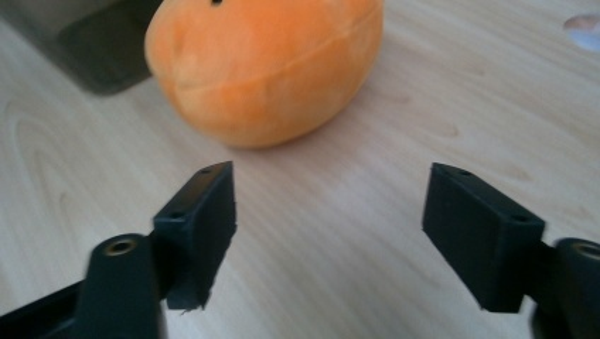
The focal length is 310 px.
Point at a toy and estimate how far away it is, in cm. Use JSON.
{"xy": [269, 64], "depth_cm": 14.8}
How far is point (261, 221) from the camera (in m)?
0.19
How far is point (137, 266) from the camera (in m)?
0.06
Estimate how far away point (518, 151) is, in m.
0.20
